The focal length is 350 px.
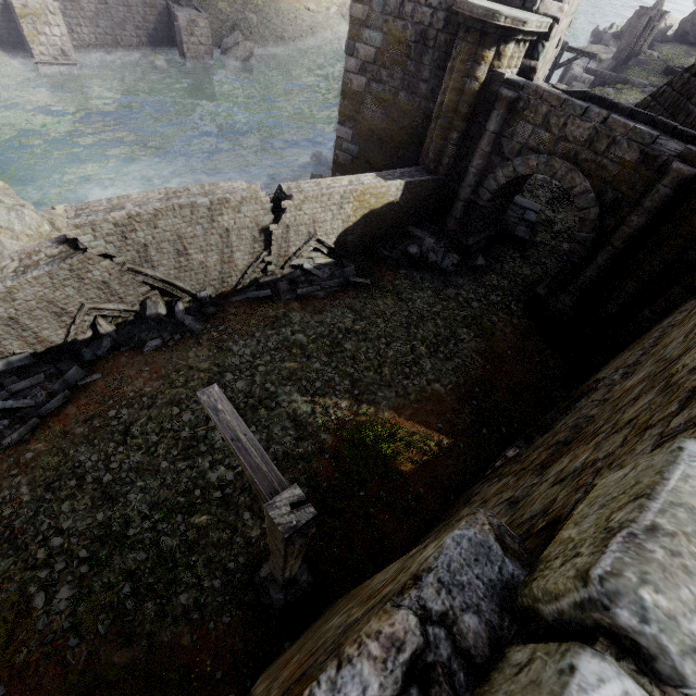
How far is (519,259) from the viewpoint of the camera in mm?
12805

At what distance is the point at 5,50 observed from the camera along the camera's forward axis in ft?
76.1

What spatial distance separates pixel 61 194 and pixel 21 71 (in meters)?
13.3

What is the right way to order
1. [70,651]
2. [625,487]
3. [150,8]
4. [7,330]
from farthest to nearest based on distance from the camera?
[150,8] > [7,330] > [70,651] > [625,487]

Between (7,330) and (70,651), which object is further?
(7,330)

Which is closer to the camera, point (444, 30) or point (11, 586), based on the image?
point (11, 586)

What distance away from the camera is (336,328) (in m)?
9.90

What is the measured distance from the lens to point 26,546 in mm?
6191

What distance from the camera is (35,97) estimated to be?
21.1 meters

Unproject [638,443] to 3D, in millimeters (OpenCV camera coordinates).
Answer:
(1388, 454, 1660)

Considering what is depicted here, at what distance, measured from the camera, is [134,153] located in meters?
20.9

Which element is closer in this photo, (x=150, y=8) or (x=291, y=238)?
(x=291, y=238)

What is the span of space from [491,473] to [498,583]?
18.2 ft

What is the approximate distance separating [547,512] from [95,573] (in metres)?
7.50

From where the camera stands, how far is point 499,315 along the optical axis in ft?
35.9

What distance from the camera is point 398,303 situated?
10734 mm

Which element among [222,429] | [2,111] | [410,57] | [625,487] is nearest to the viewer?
[625,487]

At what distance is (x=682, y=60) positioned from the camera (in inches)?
1316

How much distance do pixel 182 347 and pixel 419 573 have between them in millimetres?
9209

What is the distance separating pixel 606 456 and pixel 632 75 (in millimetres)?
42980

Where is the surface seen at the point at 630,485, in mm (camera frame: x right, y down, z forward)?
(823, 401, 1015)

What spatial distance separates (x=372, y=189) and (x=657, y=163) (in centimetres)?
667

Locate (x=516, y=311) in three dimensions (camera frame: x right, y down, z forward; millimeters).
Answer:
(5383, -1167, 11148)
